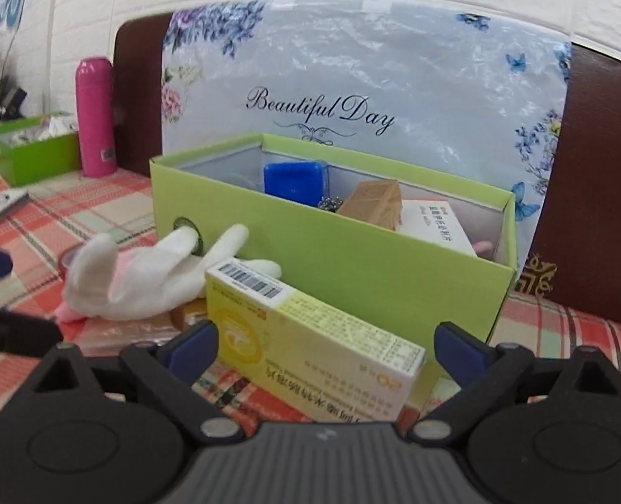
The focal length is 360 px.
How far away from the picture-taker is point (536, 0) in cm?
22.1

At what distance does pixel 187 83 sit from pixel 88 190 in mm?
205

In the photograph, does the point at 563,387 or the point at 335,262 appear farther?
the point at 335,262

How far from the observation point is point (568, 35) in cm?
22.1

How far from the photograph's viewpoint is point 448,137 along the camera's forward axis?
296mm

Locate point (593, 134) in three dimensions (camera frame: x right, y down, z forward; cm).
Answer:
(24.3, -9.9, 22.9)

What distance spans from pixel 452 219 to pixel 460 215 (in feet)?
0.180

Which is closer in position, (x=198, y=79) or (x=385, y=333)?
(x=385, y=333)

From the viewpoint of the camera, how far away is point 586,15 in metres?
0.202

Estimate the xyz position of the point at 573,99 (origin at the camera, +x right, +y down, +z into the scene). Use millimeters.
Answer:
(223, -128, 227)

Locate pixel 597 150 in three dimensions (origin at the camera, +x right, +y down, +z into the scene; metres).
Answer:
(0.249, -0.085, 0.232)

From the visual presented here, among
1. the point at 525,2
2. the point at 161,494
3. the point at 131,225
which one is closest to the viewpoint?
the point at 161,494

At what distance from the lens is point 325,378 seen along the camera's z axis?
0.536 ft

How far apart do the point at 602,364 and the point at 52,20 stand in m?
1.059

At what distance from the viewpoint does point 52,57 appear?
617 mm

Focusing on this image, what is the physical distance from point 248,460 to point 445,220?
0.805 feet

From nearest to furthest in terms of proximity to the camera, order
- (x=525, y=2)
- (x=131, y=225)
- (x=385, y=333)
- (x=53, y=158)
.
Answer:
(x=385, y=333) → (x=525, y=2) → (x=131, y=225) → (x=53, y=158)

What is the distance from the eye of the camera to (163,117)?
0.452 metres

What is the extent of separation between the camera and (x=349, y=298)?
21.7cm

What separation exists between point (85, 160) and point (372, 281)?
20.49 inches

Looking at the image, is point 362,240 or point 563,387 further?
point 362,240

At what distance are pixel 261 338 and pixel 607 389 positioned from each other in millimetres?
153

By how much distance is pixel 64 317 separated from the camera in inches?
8.61
